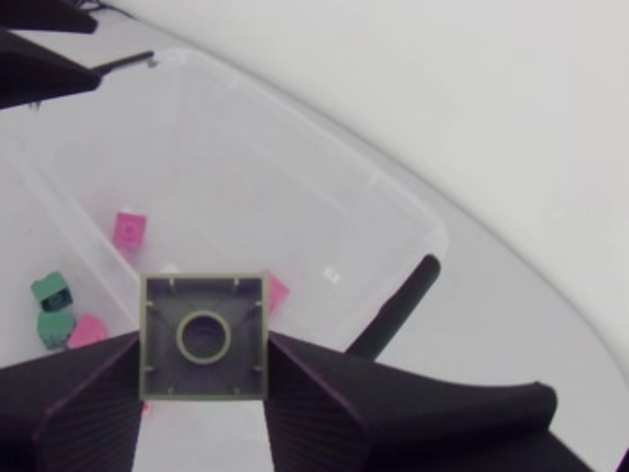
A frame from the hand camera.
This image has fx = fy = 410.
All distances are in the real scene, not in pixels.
As the crow flies, point x=281, y=152 to point x=111, y=54 is 509 millimetres.
Point x=111, y=54 lies at roughly 615 millimetres from the camera.
The depth of point x=454, y=220 is 584 millimetres.
In camera coordinates, point x=270, y=251 has a depth of 434 millimetres.
Seen from the camera, point x=281, y=152 lies at a depth of 326 millimetres.
Point x=510, y=79 appears at a camera distance of 474 millimetres.
In camera coordinates, point x=415, y=90 has a depth of 559 millimetres.
A straight line from point x=415, y=90 to point x=231, y=335 would be 548 millimetres long.
